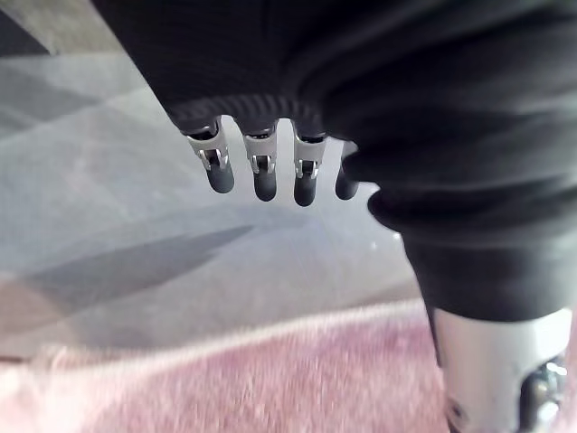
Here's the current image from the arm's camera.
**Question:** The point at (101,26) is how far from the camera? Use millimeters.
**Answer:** ~160 mm

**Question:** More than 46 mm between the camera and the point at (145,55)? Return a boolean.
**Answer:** True

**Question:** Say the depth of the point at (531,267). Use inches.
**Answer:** ~2 in

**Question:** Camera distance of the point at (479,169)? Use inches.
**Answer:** ~2 in

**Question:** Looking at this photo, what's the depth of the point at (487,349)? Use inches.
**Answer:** ~2 in

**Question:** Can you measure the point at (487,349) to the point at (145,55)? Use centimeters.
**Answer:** ~10 cm

